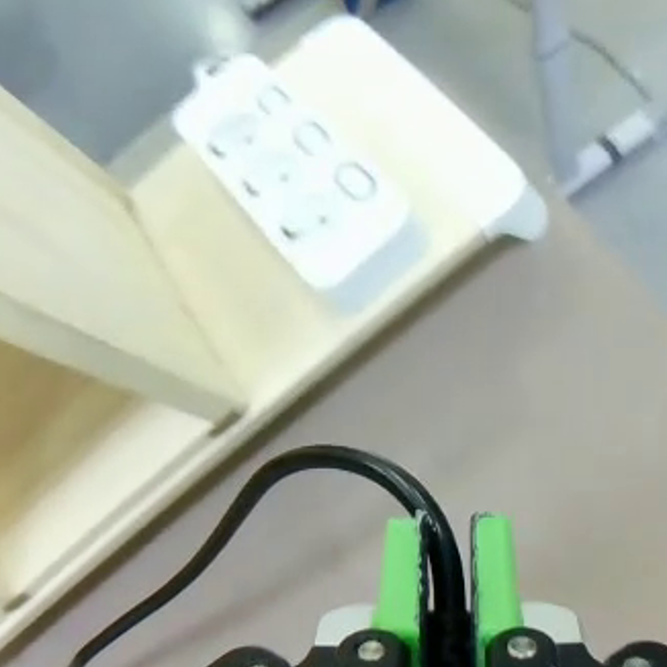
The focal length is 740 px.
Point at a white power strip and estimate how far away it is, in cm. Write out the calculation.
Location: (318, 199)
Edge pixels: (253, 217), (334, 131)
Apparent size = √((334 − 253)² + (217 − 131)²) = 118 px
True size ≈ 6.7 cm
Depth = focal length × true size / apparent size = 740 × 6.7 / 118 = 42.0 cm
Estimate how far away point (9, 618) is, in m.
0.41
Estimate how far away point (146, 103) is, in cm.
180.8
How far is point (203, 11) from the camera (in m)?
1.86
